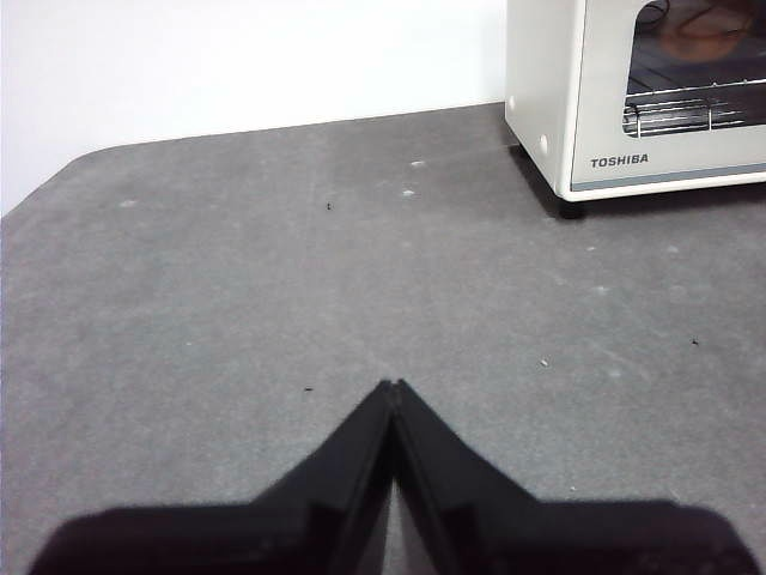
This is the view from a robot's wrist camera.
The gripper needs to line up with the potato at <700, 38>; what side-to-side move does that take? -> Right 0.196 m.
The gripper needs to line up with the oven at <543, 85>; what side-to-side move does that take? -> Right 0.116 m.
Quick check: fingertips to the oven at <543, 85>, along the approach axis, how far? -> 0.344 m.
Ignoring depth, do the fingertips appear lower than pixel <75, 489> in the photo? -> No.
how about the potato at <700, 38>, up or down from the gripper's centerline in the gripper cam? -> Up.
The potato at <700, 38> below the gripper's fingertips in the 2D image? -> No.
